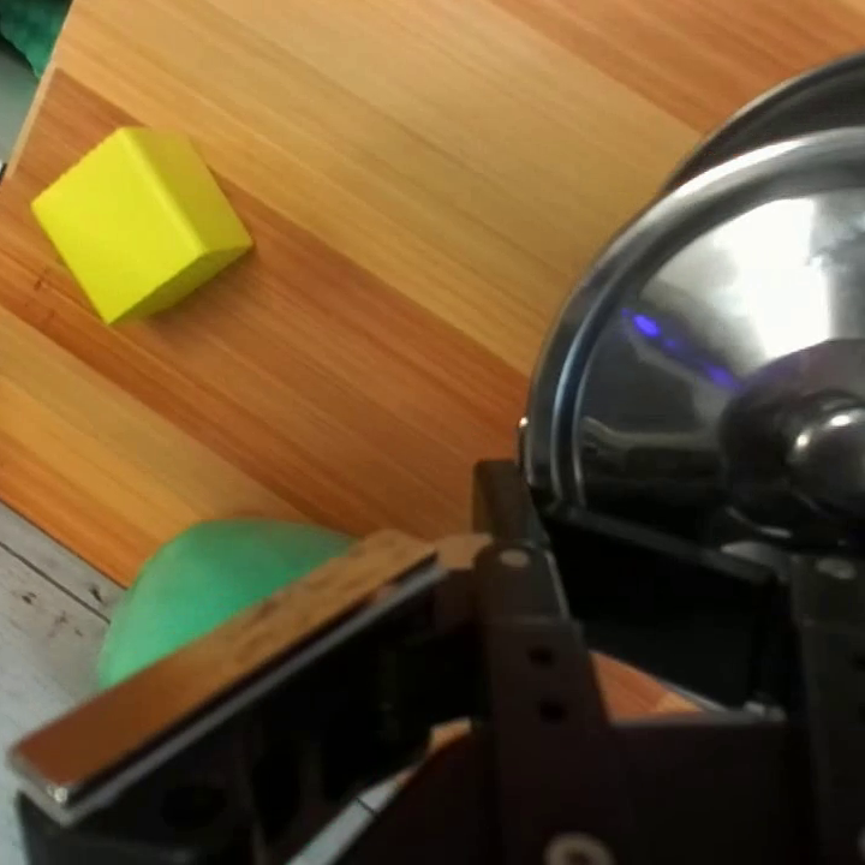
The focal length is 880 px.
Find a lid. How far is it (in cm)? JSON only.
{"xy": [843, 344], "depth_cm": 13.5}
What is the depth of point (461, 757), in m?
0.095
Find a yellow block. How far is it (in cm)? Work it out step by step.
Location: (138, 220)
Opposite edges: (69, 267), (211, 174)
Span in the image = √((211 - 69)² + (267 - 174)²) = 170 px
True span ≈ 3.8 cm
Depth = focal length × true span / span in the image = 880 × 3.8 / 170 = 19.7 cm
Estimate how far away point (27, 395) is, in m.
0.235
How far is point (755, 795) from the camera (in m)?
0.089
